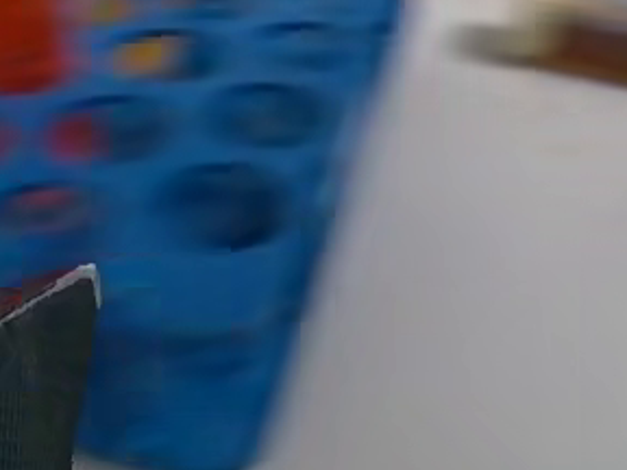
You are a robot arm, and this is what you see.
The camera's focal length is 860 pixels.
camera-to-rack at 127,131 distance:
196 millimeters
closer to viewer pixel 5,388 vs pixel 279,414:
pixel 5,388
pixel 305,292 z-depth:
210 millimeters
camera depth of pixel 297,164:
185 millimeters
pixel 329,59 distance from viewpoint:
223 millimeters
